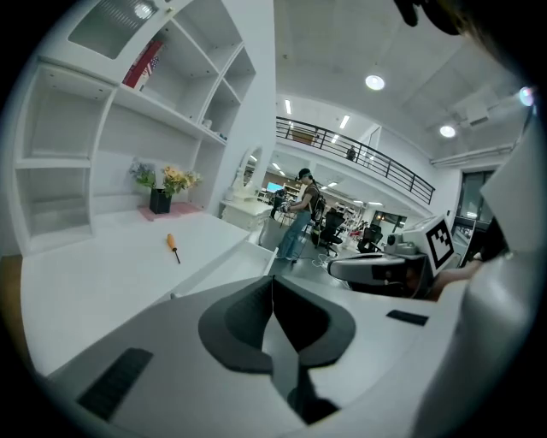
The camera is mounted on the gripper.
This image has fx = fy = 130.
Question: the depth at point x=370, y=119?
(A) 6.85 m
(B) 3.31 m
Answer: (B)

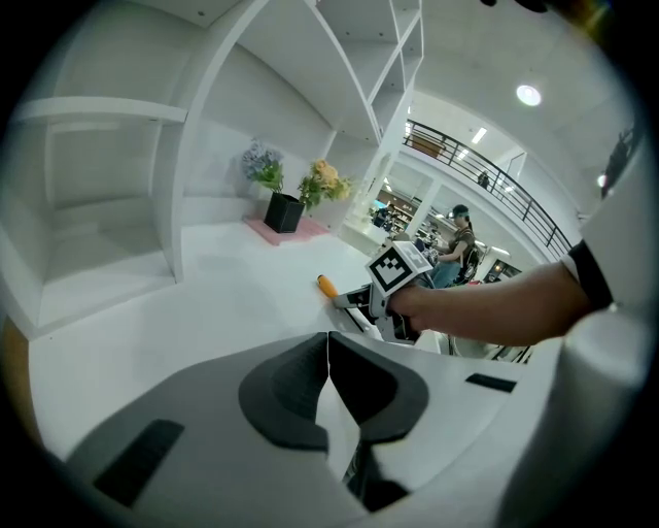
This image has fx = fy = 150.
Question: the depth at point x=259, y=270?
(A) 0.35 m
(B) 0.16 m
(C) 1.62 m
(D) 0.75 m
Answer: (A)

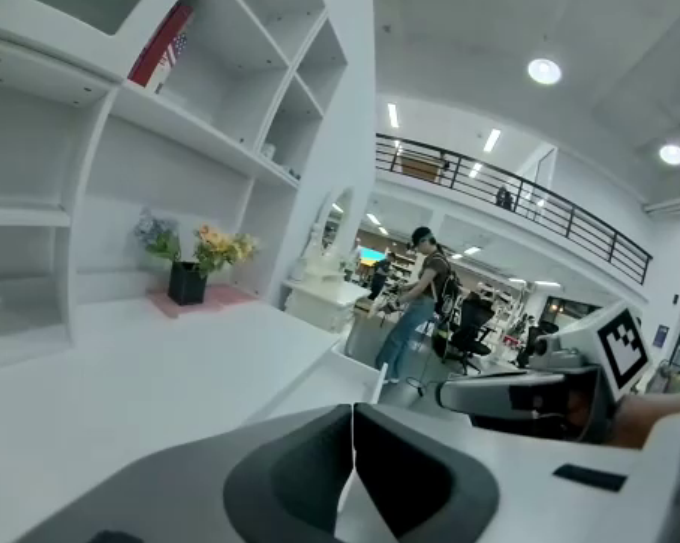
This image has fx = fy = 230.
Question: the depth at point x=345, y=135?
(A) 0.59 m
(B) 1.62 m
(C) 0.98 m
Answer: (B)

